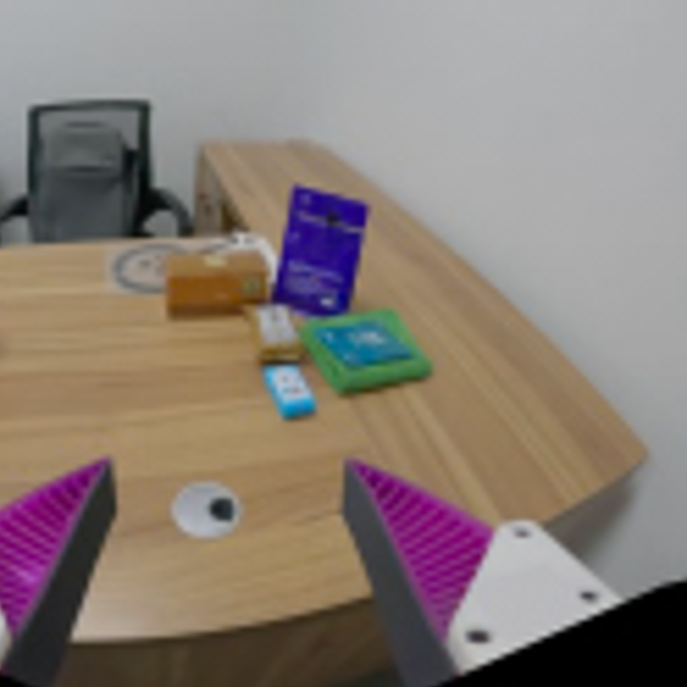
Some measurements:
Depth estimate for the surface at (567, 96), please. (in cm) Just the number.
75.2

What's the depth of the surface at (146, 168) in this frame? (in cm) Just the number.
137.8

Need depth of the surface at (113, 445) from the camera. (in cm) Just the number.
48.7

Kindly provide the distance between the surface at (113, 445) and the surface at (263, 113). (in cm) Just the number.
177.1

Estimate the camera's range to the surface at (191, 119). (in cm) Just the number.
176.6

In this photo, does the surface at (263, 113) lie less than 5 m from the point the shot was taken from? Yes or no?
Yes.

